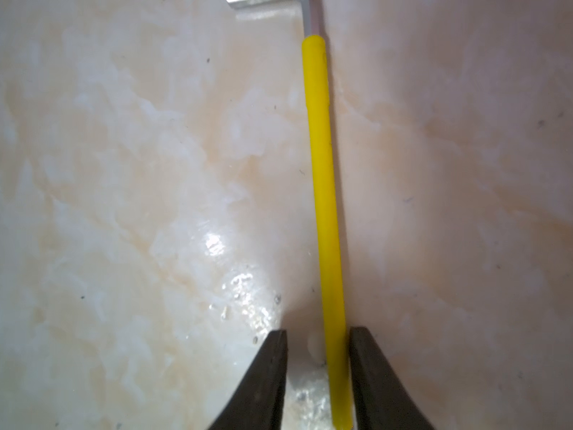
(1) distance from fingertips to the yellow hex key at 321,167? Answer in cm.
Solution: 6.7
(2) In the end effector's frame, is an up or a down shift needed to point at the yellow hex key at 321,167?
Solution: up
